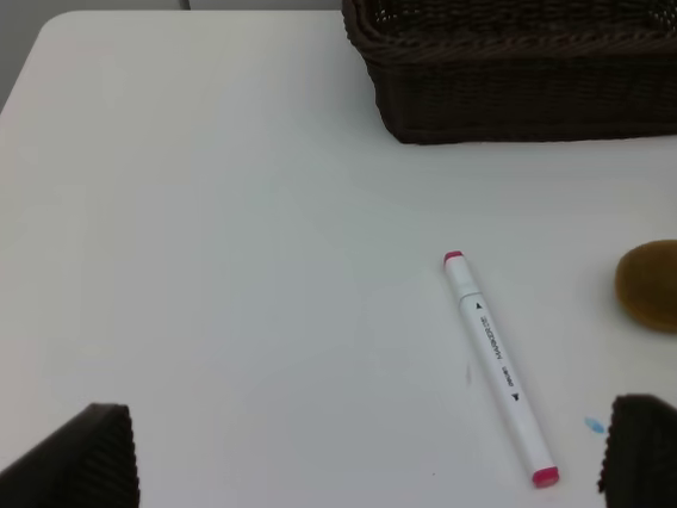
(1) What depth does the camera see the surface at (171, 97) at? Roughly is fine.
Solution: around 59 cm
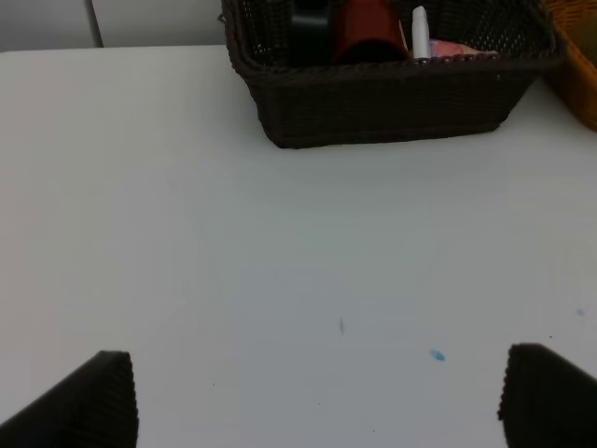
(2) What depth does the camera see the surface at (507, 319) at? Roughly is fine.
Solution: around 44 cm
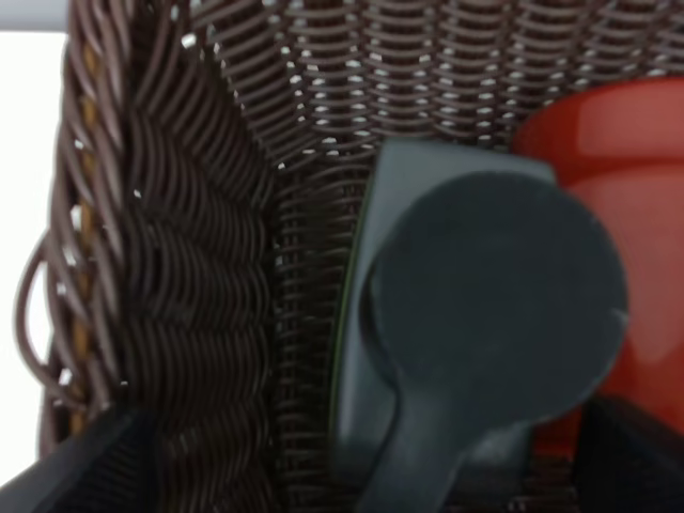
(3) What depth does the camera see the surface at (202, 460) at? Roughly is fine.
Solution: around 18 cm
